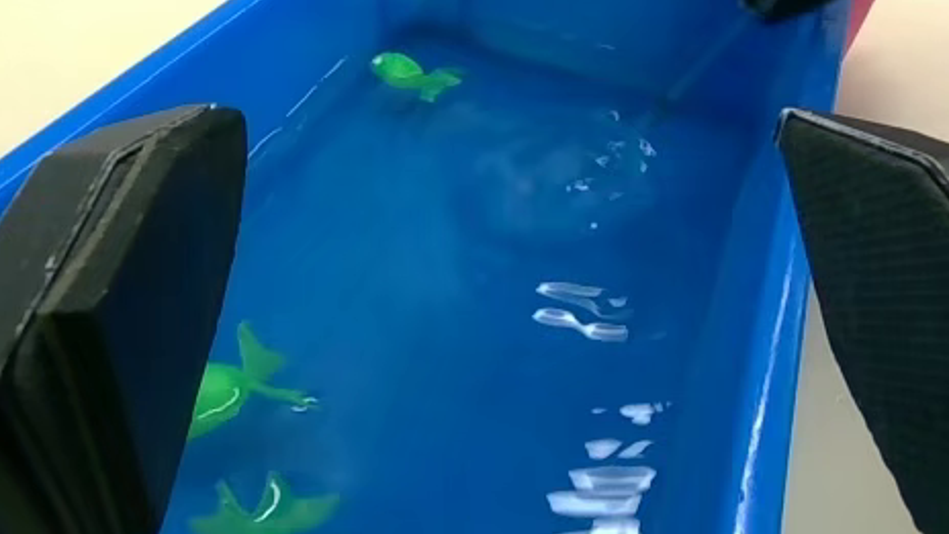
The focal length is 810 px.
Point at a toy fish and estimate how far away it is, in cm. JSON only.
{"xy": [399, 72], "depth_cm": 34.9}
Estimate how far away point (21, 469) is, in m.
0.059
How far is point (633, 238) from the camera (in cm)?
28.0
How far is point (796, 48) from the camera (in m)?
0.283
